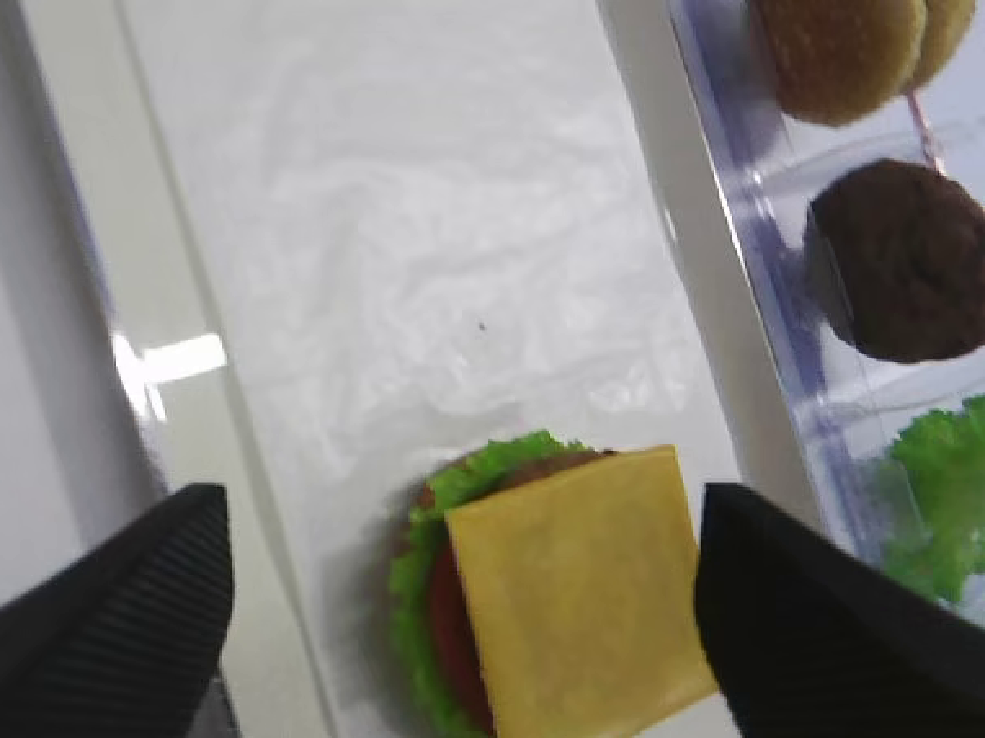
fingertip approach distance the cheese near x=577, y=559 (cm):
10.9
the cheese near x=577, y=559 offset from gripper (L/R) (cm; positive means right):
3.6
